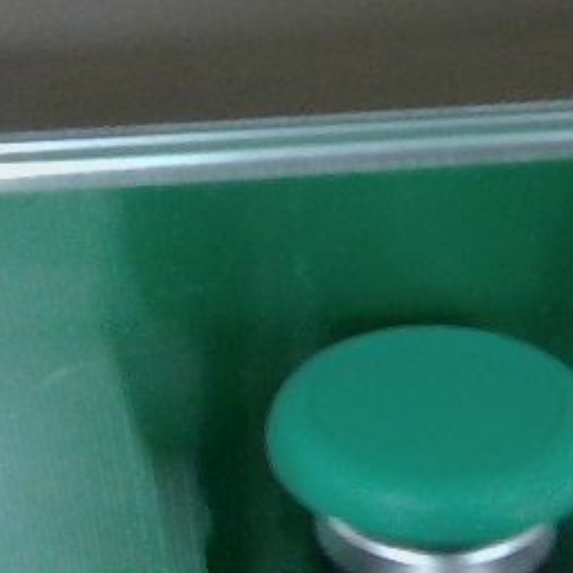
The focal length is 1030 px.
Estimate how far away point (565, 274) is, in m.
0.135
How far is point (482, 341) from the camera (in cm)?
13.6
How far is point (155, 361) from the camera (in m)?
0.137
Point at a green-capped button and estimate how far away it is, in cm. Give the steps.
Pixel: (433, 437)
Edges: (437, 327), (437, 547)
Span in the image = 547 - 327 = 220 px
True span ≈ 2.9 cm
Depth = focal length * true span / span in the image = 1030 * 2.9 / 220 = 13.6 cm
